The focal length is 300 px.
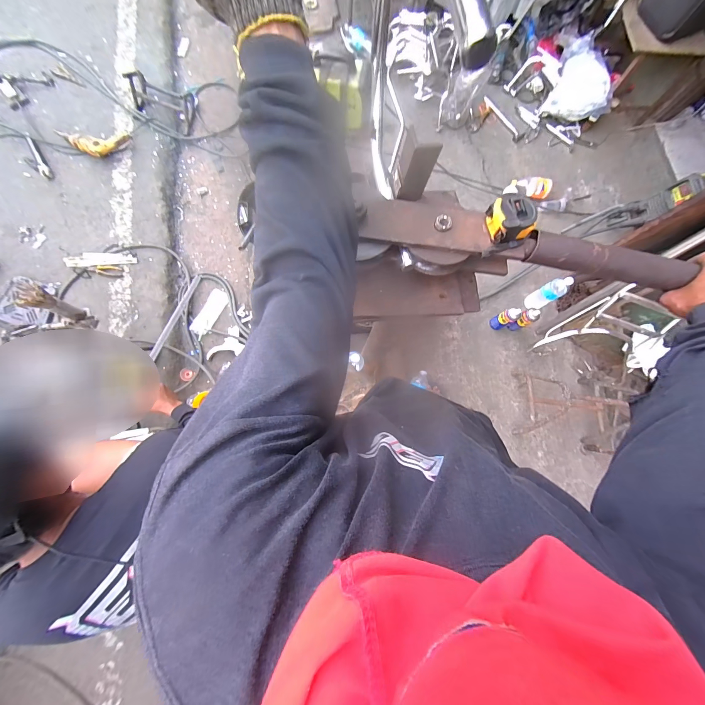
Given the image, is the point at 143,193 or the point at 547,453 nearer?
the point at 547,453

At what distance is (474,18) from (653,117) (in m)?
1.14

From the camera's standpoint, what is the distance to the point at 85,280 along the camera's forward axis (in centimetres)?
133.2

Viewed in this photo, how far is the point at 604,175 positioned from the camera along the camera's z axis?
5.522 ft

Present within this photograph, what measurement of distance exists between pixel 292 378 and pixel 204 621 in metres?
0.13

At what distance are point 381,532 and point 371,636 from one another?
55mm

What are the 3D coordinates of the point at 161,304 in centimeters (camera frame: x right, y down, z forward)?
(-88.0, -21.9, 137.9)

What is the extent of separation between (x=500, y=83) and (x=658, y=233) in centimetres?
140.4

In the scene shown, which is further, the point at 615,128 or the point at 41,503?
the point at 615,128

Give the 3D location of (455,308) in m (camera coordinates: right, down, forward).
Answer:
(0.164, -0.070, 0.478)

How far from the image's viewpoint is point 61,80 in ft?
5.14

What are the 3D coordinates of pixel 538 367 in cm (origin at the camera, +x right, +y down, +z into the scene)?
(87.4, 7.1, 140.6)

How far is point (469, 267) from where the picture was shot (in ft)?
1.51

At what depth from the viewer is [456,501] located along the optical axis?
0.20 meters

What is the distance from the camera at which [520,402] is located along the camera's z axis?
1.35 metres

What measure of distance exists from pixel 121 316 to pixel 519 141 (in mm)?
2233

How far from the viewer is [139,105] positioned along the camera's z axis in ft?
5.10

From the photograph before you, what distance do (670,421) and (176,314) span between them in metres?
1.60

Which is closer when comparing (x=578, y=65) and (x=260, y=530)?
(x=260, y=530)

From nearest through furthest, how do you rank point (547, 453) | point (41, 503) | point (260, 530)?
point (260, 530) → point (41, 503) → point (547, 453)

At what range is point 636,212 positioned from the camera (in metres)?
1.20

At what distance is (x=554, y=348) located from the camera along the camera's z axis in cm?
136.8

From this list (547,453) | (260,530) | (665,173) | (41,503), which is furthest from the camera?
(665,173)
